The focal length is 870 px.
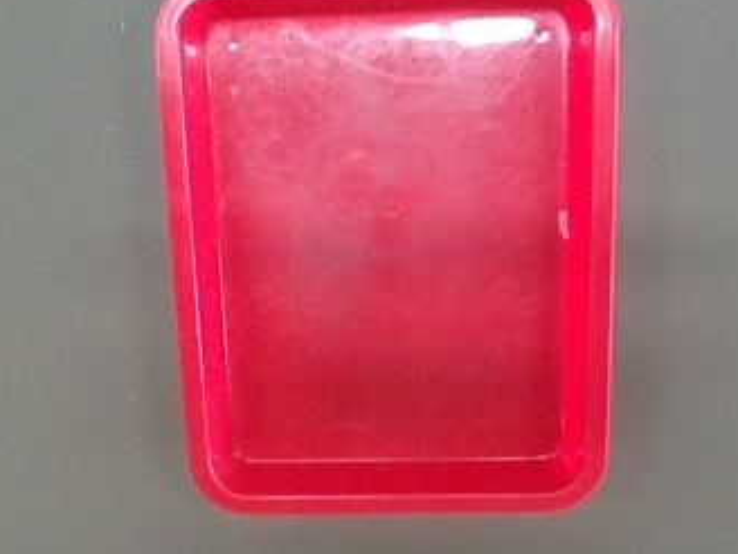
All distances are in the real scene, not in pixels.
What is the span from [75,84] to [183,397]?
20.7 cm

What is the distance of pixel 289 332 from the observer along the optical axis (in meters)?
0.57

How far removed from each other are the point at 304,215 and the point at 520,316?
15.2cm

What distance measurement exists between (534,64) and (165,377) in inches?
12.20

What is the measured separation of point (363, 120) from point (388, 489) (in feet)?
0.77

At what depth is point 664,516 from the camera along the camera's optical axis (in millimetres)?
580

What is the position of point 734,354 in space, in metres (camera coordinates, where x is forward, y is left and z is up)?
(0.554, -0.235, -0.050)

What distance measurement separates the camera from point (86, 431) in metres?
0.59

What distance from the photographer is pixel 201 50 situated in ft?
1.73

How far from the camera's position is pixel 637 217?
21.24 inches

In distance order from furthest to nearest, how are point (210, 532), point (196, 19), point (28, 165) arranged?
point (210, 532) → point (28, 165) → point (196, 19)

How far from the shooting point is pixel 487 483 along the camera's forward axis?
560mm

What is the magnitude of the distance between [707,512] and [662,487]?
0.117ft

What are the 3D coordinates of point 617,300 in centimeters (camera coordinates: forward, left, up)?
(55.1, -15.8, -1.5)

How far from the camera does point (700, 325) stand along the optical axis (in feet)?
1.81

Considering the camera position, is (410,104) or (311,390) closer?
(410,104)

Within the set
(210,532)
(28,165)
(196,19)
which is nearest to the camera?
(196,19)

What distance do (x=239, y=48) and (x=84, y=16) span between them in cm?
9.8

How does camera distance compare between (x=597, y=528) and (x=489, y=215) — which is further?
(x=597, y=528)

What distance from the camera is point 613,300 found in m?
0.55

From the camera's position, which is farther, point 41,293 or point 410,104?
point 41,293

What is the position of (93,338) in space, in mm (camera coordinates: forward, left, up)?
(577, 182, -41)

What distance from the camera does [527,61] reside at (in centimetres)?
52.4
